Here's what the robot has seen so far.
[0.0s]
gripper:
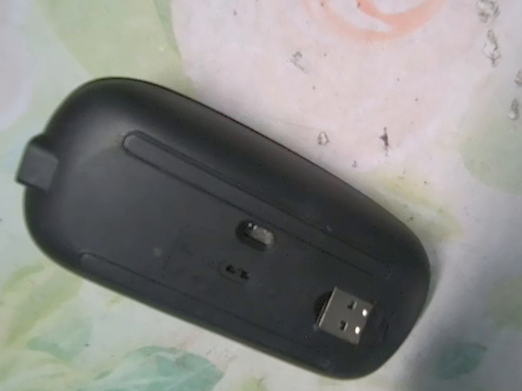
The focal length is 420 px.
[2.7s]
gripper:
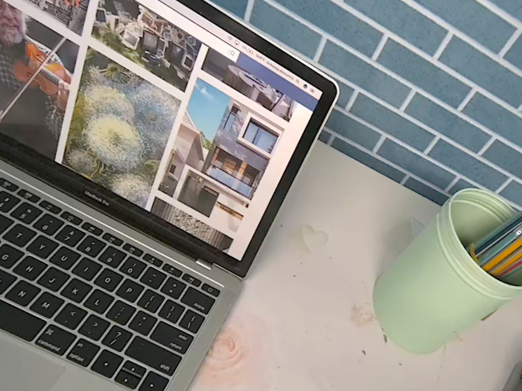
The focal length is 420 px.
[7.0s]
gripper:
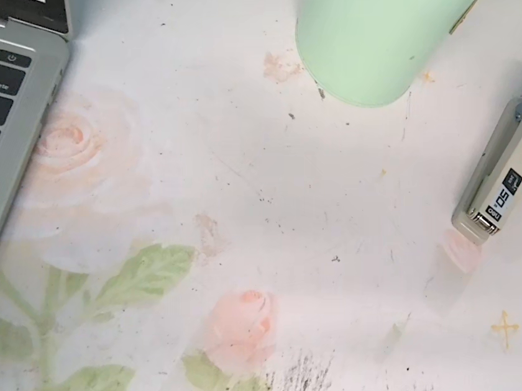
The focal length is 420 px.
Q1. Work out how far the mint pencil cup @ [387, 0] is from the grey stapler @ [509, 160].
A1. The real-world distance between the mint pencil cup @ [387, 0] and the grey stapler @ [509, 160] is approximately 15.1 cm.

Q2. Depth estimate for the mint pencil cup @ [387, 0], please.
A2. Seen from the camera, the mint pencil cup @ [387, 0] lies at a depth of 24.1 cm.

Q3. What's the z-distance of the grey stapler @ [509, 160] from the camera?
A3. Along the camera's viewing axis, the grey stapler @ [509, 160] is 29.0 cm out.

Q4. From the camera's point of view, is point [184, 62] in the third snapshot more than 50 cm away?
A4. No.

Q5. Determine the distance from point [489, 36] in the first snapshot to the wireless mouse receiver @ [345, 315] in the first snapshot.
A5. The estimated distance from the wireless mouse receiver @ [345, 315] in the first snapshot to point [489, 36] in the first snapshot is 9.3 cm.

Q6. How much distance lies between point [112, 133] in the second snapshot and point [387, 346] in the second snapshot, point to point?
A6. A string stretched from point [112, 133] in the second snapshot to point [387, 346] in the second snapshot would measure 33.6 cm.

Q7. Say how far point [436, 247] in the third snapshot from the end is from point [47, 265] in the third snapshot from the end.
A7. Point [436, 247] in the third snapshot from the end and point [47, 265] in the third snapshot from the end are 12.9 cm apart.

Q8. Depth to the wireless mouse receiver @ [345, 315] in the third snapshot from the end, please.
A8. The camera's distance to the wireless mouse receiver @ [345, 315] in the third snapshot from the end comes out to 12.6 cm.

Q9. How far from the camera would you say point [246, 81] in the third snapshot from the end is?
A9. The distance from the camera to point [246, 81] in the third snapshot from the end is 13.3 cm.

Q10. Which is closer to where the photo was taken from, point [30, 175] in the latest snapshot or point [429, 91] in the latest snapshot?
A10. Between point [30, 175] in the latest snapshot and point [429, 91] in the latest snapshot, the lens is nearest to point [30, 175] in the latest snapshot.

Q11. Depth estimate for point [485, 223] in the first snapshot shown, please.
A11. The z-distance from the camera to point [485, 223] in the first snapshot shown is 13.2 cm.

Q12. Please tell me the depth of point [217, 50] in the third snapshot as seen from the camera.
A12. The scene depth at point [217, 50] in the third snapshot is 33.4 cm.

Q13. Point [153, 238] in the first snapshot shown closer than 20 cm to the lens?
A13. Yes.

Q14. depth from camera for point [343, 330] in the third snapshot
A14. From the lens, point [343, 330] in the third snapshot is about 27.9 cm away.

